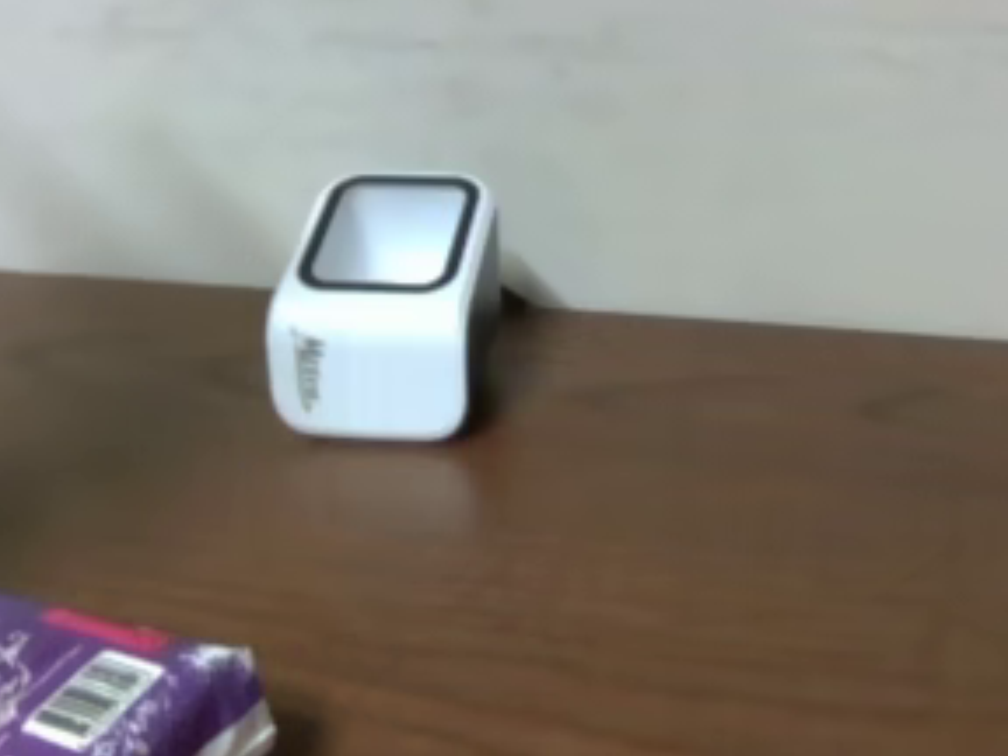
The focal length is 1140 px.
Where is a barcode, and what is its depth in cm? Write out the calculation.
Pixel: (113, 680)
Edges: (52, 740), (133, 659)
Apparent size = √((133 - 52)² + (740 - 659)²) = 115 px
Actual size ≈ 2.7 cm
Distance = focal length · actual size / apparent size = 1140 · 2.7 / 115 = 26.8 cm
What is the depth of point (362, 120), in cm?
59.3
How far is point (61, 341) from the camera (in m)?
0.594
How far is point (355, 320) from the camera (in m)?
0.471
